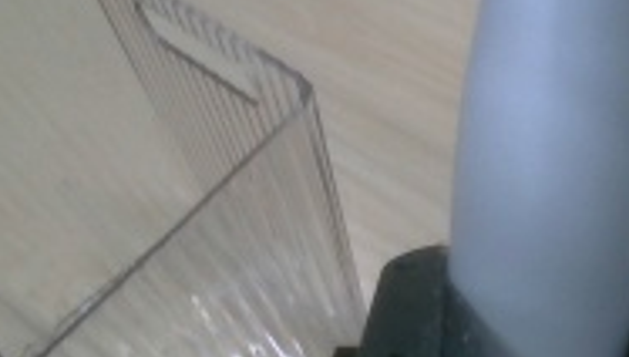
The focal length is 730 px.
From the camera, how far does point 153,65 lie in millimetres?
243

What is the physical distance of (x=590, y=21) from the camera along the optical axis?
78 mm

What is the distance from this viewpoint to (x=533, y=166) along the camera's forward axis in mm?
79

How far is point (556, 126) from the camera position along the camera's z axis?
0.256ft

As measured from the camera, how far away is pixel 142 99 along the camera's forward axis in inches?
10.50

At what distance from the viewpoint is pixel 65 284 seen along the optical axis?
28.9 centimetres

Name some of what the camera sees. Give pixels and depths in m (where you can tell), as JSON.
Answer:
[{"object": "white electric toothbrush", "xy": [553, 237], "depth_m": 0.079}, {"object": "clear plastic bin", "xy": [79, 230]}]

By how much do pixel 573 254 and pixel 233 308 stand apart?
12.0 centimetres

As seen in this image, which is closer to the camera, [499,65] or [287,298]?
[499,65]

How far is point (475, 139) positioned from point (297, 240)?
0.362 feet

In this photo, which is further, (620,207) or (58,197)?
(58,197)

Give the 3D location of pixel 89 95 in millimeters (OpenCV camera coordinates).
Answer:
(-70, -25, 257)

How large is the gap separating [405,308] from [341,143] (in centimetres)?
23.8

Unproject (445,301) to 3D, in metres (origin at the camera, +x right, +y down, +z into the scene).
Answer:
(0.016, 0.015, 0.088)

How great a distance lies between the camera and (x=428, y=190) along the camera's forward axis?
29.3cm

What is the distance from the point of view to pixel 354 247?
0.284 meters

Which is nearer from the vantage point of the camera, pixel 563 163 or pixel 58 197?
pixel 563 163

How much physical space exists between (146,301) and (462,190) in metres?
0.095
